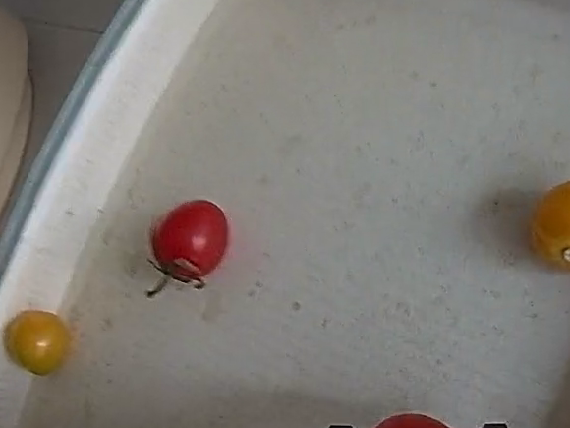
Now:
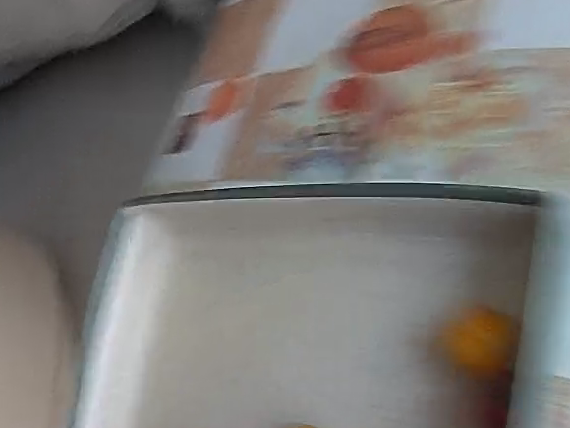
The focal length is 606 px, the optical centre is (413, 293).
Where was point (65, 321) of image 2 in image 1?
[26, 103]
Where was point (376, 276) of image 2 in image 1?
[535, 51]
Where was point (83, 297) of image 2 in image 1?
[50, 84]
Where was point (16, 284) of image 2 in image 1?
out of view
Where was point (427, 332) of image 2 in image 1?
out of view
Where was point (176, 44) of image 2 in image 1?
out of view
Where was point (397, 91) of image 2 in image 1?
out of view
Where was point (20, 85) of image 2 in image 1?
out of view
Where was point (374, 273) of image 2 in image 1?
[533, 47]
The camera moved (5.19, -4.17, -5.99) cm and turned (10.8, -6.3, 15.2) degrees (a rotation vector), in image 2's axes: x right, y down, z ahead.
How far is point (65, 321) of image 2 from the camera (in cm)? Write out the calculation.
Match in image 1: (26, 103)
Lens distortion: too large to triangulate
Depth ≈ 120.6 cm
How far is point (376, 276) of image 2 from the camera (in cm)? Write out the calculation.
Match in image 1: (535, 51)
Lens distortion: too large to triangulate
Depth ≈ 23.0 cm
